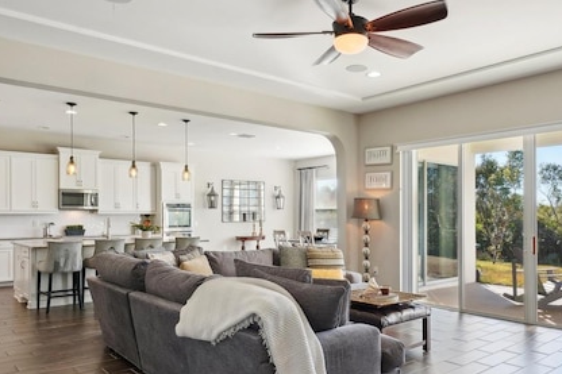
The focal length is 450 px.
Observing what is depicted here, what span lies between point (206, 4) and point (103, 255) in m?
2.56

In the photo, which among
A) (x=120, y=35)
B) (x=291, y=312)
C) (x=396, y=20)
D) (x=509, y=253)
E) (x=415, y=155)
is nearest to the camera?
(x=291, y=312)

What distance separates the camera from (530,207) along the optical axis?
541 cm

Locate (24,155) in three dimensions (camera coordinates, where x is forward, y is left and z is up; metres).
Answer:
(8.93, 4.83, 0.57)

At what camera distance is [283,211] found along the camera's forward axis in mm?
13018

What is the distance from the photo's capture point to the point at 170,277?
3398mm

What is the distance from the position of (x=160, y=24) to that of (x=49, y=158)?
6.24 meters

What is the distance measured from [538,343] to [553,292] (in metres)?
0.98

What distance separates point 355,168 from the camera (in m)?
7.37

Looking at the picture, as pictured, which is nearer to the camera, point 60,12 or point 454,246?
point 60,12

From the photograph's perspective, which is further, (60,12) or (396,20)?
(60,12)

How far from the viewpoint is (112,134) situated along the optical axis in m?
9.53

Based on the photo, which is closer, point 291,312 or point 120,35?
point 291,312

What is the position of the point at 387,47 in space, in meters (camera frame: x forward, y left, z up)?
(3.56, -0.84, 1.09)

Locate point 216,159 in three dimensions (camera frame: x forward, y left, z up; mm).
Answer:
(11908, 1642, 681)

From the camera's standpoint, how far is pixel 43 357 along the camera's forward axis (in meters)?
4.36

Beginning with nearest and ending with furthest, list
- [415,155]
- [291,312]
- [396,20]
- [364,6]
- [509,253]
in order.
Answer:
[291,312]
[396,20]
[364,6]
[509,253]
[415,155]

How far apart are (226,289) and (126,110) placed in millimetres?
5446

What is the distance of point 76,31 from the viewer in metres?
4.26

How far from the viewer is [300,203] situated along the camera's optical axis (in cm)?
1303

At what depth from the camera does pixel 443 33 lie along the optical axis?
4.18 meters

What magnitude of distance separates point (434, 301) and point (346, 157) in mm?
2618

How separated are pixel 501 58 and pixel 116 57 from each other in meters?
4.08
